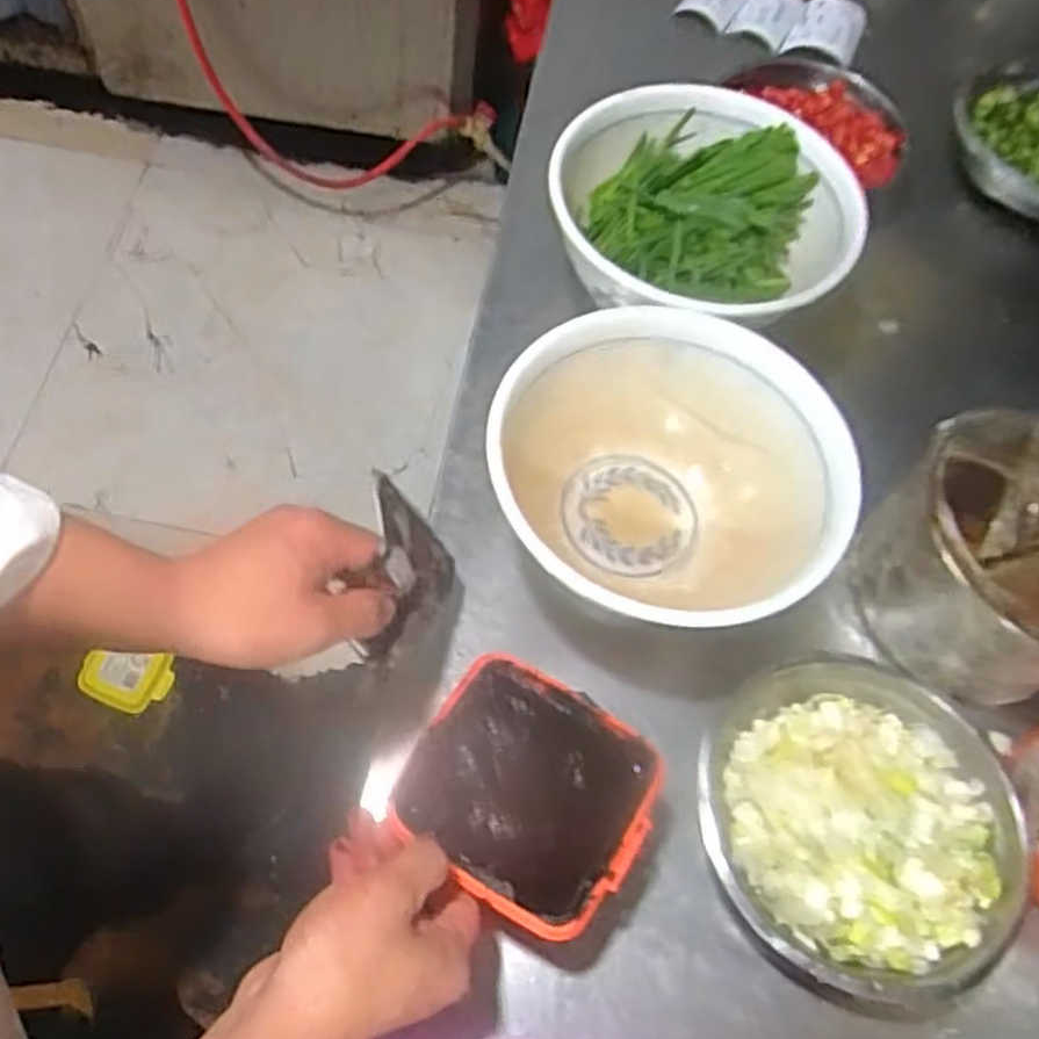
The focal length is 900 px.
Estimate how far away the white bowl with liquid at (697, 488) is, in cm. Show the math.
Opposite edges: (486, 467), (860, 467)
Physical size ≈ 23.7 cm
Size in pixels = 860 - 486 = 374 px
Depth = focal length * physical size / size in pixels = 900 * 23.7 / 374 = 57.0 cm
